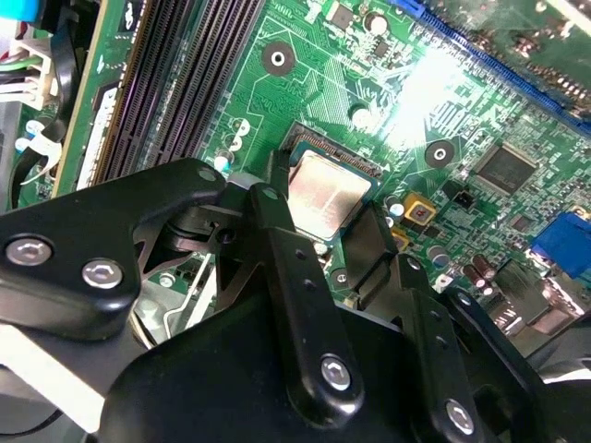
Prompt: Estimate the depth separation of the cpu at (328,191) relative to the point at (51,217). [meters]
Response: 0.081 metres

Prompt: Estimate the depth separation of the point at (406,80) relative to the point at (73,365). [meters]
Response: 0.078 metres

Prompt: Estimate the depth separation of the point at (171,110) relative to the point at (387,387). [meters]
Response: 0.065 metres

Prompt: What is the distance between the cpu at (328,191) and the point at (73,365), measured point to point (meters)?
Response: 0.109 metres

Prompt: Need depth of the point at (441,390) from the camera. [meters]
Response: 0.072 metres

Prompt: I want to know how far the point at (428,349) is from the camera. [meters]
Response: 0.081 metres

Prompt: For the log: distance between the point at (387,387) and the point at (428,349) (meters)?
Response: 0.014 metres

Prompt: How long would a straight line from the point at (406,80) to the point at (171,110) be (meters)?
Response: 0.090 metres

